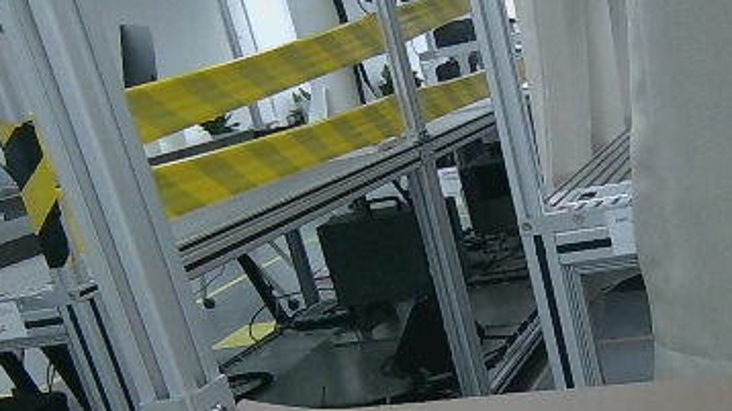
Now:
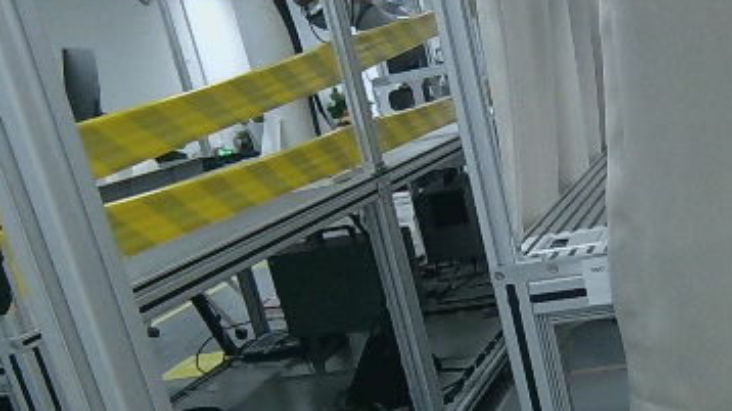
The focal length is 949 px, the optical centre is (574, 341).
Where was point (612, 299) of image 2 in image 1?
[636, 249]
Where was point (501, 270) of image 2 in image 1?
[529, 222]
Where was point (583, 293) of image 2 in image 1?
[608, 243]
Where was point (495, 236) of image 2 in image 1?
[524, 189]
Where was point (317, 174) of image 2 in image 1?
[362, 142]
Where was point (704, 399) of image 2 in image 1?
[725, 347]
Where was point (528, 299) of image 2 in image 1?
[554, 249]
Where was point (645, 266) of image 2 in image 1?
[667, 216]
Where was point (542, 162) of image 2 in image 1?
[574, 121]
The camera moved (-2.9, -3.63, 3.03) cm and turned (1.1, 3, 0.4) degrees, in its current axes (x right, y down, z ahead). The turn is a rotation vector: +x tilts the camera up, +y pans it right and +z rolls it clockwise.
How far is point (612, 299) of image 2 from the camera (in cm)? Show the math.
In image 1: (636, 249)
Lens distortion: small
Corrected for the turn = (636, 249) rotated by (-1.1, -3, -0.4) degrees = (586, 267)
Disparity in y = 267 - 299 = -32 px
Pixels from centre = 267 - 341 = -74 px
Depth = (focal length * move down - pixels from centre * move ahead) / disparity = (949 * (-3.63) - (-74) * 3.03) / (-32) = (-3444.87 - (-224.22)) / (-32) = -3220.65 / (-32) = 100.6 cm
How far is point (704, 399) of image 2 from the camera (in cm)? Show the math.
In image 1: (725, 347)
Lens distortion: small
Corrected for the turn = (725, 347) rotated by (-1.1, -3, -0.4) degrees = (675, 364)
Disparity in y = 364 - 399 = -35 px
Pixels from centre = 364 - 341 = 23 px
Depth = (focal length * move down - pixels from centre * move ahead) / disparity = (949 * (-3.63) - 23 * 3.03) / (-35) = (-3444.87 - 69.69) / (-35) = -3514.56 / (-35) = 100.4 cm
